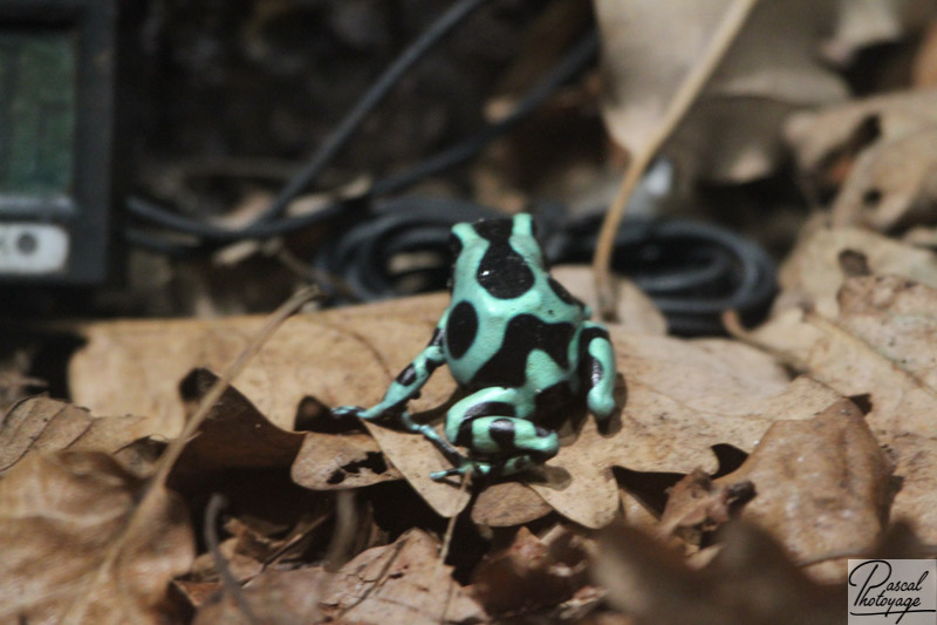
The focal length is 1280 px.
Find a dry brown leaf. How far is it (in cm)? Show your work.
Location: (383, 348)
Opposite edges: (84, 354), (822, 407)
Span in the image = √((822 - 84)² + (407 - 354)²) = 740 px
Physical span ≈ 9.5 cm
Depth = focal length × physical span / span in the image = 1280 × 9.5 / 740 = 16.4 cm
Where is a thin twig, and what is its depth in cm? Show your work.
Location: (176, 450)
Opposite edges: (63, 622), (305, 289)
Span in the image = √((305 - 63)² + (622 - 289)²) = 412 px
Physical span ≈ 4.6 cm
Depth = focal length × physical span / span in the image = 1280 × 4.6 / 412 = 14.3 cm
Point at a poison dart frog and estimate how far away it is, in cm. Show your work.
Location: (504, 354)
Opposite edges: (476, 474), (529, 216)
Span in the image = √((529 - 476)² + (474 - 216)²) = 263 px
Physical span ≈ 3.2 cm
Depth = focal length × physical span / span in the image = 1280 × 3.2 / 263 = 15.6 cm
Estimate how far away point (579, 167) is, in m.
0.256
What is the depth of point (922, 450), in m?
0.150
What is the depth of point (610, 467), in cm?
15.0
